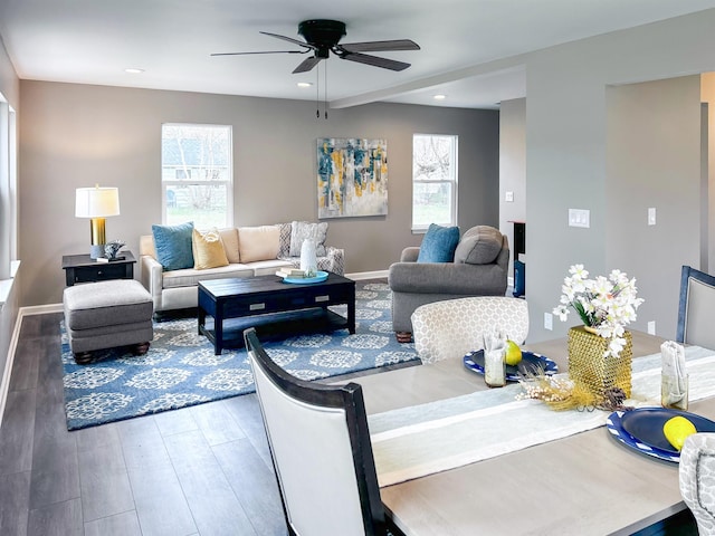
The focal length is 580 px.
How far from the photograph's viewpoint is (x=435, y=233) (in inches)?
213

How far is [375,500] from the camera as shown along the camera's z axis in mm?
1077

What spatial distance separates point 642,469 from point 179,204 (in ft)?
20.8

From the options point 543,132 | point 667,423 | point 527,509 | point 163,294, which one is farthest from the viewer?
point 163,294

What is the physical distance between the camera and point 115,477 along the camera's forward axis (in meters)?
2.72

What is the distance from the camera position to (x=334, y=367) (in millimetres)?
4277

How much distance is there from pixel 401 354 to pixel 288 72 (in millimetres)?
2874

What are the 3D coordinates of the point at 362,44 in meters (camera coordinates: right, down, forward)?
(0.03, -1.35, 3.47)

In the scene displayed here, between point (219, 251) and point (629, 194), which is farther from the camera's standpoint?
point (219, 251)

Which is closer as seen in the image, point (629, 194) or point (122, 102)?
point (629, 194)

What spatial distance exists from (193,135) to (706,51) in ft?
17.5

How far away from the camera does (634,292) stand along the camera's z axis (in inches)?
63.7

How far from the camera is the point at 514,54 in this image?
15.0 feet

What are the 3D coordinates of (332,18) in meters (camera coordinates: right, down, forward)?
(-0.16, -1.55, 3.57)

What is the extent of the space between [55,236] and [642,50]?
5.71m

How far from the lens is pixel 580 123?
4.14 metres

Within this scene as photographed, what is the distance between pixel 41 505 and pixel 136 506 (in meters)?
0.41

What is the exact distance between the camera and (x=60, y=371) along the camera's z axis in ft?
13.9

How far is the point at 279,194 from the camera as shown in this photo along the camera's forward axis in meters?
7.43

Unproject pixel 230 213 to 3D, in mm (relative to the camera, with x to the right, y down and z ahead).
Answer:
(-1571, -671, 7141)

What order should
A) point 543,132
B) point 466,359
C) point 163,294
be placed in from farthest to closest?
point 163,294 > point 543,132 > point 466,359

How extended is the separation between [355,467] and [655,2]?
10.8 ft

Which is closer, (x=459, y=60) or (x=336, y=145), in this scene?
(x=459, y=60)
